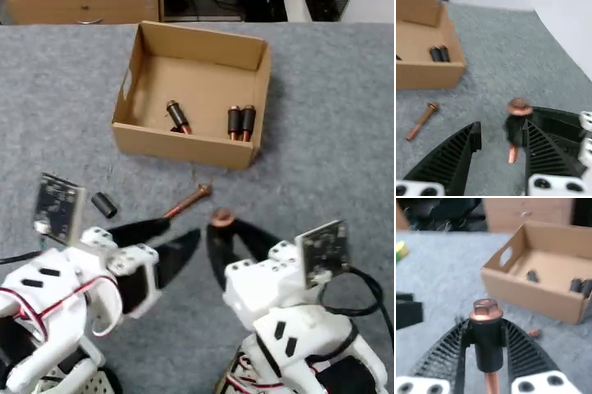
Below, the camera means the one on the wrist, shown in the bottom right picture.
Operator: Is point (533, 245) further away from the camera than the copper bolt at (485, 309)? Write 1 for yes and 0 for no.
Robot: 1
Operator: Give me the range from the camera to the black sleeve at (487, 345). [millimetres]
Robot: 119 millimetres
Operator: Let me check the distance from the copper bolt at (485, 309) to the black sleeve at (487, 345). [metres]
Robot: 0.025 metres
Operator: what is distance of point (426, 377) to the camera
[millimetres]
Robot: 78 millimetres
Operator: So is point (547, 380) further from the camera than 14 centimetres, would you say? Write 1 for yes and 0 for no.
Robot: 0
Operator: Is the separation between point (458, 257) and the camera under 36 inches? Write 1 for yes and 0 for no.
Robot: 1
